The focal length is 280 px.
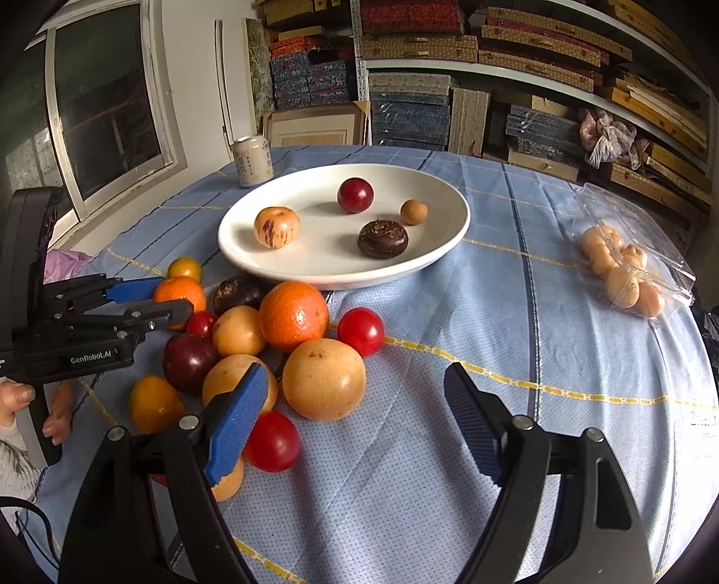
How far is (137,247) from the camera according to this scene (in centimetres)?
33.7

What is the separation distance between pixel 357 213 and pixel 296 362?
21.5 cm

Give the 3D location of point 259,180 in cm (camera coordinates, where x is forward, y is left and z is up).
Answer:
(43.5, 16.9, 20.3)

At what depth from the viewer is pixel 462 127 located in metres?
1.043

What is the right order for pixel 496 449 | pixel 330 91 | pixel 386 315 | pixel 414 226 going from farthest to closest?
pixel 330 91 → pixel 414 226 → pixel 386 315 → pixel 496 449

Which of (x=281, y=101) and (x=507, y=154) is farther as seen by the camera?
(x=281, y=101)

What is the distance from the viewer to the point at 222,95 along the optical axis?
1.073m

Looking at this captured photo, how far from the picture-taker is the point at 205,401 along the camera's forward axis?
13.1cm

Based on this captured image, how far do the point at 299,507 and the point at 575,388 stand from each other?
0.187 meters

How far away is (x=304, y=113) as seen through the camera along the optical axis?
1239mm

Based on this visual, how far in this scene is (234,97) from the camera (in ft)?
3.737

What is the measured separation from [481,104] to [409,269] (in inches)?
49.02

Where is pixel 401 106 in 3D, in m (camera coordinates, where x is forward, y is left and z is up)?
(1.089, -0.220, 0.913)

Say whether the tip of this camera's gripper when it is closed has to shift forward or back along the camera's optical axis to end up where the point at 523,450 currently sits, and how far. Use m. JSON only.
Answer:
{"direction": "back", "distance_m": 0.072}

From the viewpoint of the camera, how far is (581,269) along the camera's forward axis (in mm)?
226

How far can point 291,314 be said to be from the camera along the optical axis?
0.156 metres

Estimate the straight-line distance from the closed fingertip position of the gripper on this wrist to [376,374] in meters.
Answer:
0.041

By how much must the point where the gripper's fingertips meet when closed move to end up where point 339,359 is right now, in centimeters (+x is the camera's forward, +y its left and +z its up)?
(0.7, 0.9, 0.5)

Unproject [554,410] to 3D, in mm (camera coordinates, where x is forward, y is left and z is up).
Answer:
(130, -126, -73)

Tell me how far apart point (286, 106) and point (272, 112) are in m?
0.111

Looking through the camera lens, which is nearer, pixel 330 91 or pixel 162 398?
pixel 162 398

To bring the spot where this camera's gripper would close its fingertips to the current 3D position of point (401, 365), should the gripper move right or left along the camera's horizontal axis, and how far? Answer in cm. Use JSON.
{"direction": "right", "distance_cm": 2.8}

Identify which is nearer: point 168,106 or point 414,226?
point 414,226

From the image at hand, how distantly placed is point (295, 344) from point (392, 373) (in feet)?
0.202

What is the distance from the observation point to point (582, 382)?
13.9cm

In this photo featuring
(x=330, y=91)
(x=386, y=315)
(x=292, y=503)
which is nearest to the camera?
(x=292, y=503)

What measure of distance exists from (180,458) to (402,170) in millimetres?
370
